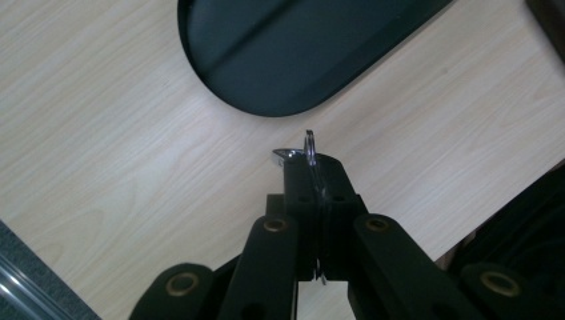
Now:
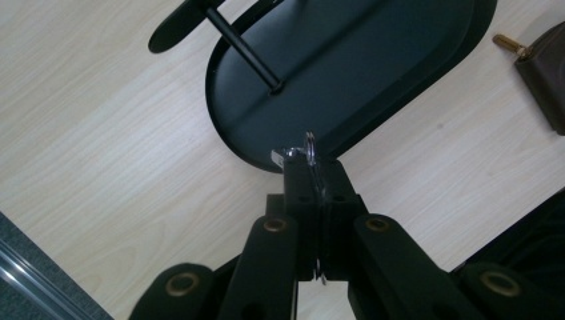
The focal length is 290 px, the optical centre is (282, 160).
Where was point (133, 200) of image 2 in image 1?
[101, 155]
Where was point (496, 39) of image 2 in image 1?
out of view
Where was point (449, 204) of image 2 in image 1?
[458, 160]
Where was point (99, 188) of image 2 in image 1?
[61, 141]
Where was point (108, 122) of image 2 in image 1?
[72, 64]
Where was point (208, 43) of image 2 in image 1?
out of view
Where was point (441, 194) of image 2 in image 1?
[449, 148]
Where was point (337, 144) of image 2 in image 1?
[329, 91]
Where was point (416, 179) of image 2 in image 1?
[420, 131]
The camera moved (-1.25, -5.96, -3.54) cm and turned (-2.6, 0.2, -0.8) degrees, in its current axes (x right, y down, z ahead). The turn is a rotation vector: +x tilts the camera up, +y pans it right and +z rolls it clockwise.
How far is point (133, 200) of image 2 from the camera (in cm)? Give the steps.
Match in image 1: (101, 155)
Lens distortion: small
Corrected for the turn = (101, 155) rotated by (2.6, -0.2, 0.8) degrees = (99, 139)
Parallax in y = 139 - 200 = -61 px
Pixels from centre = 139 - 160 = -21 px
Depth = (focal length · move down - pixels from centre · move ahead) / parallax = (290 · (-5.96) - (-21) · (-3.54)) / (-61) = (-1728.4 - 74.34) / (-61) = -1802.74 / (-61) = 29.6 cm
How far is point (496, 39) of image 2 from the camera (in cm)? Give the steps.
Match in image 1: out of view, so can't triangulate
Depth ≈ 29.6 cm
